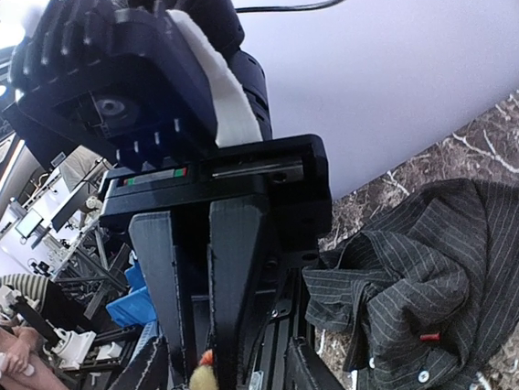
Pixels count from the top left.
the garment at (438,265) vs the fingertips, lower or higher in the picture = higher
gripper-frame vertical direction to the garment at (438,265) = down
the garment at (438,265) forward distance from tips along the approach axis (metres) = 0.17
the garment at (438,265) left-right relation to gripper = right
